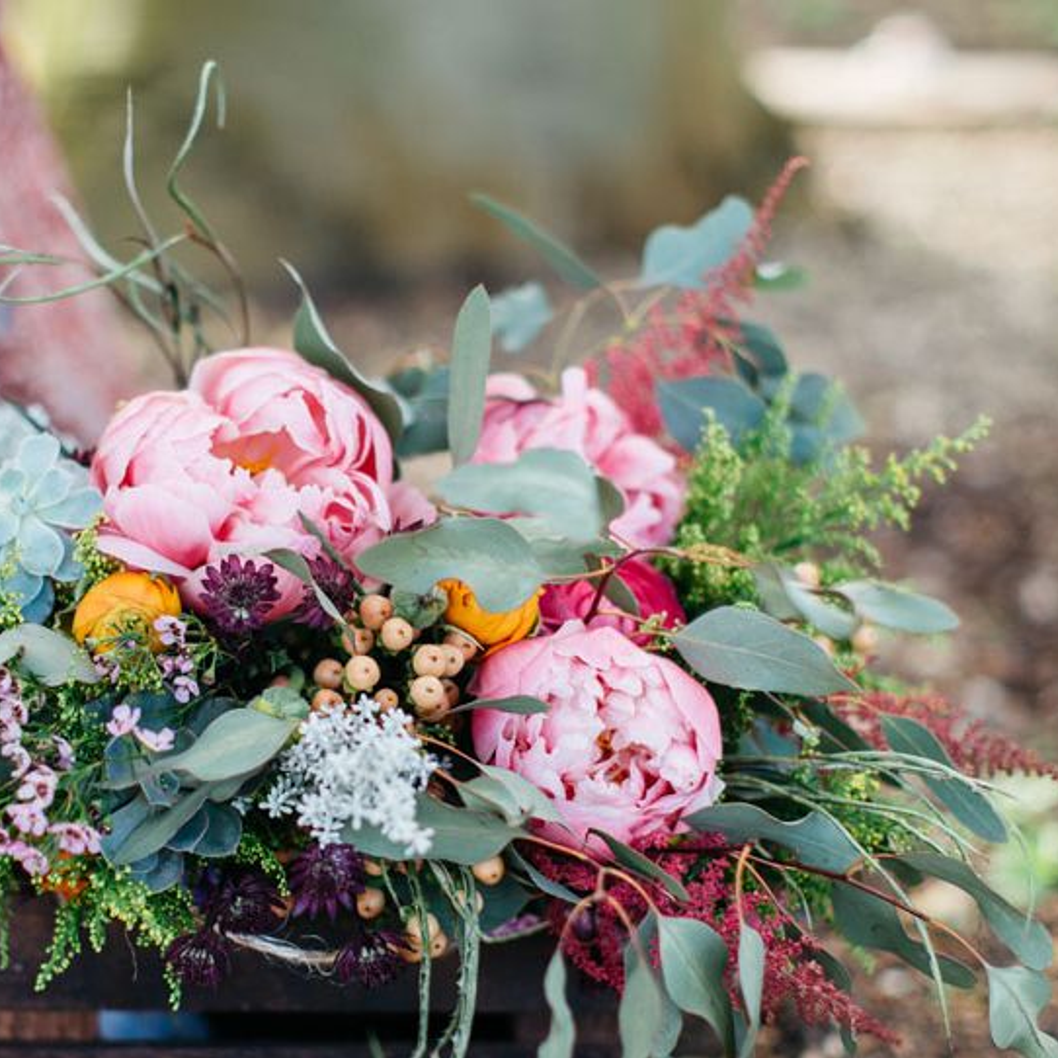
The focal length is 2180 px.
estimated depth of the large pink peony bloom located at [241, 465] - 0.93 m
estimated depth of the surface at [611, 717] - 0.88 m
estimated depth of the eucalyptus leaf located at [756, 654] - 0.89 m
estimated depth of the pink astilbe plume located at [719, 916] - 0.92 m
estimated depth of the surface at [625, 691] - 0.88 m
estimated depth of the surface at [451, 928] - 0.90 m
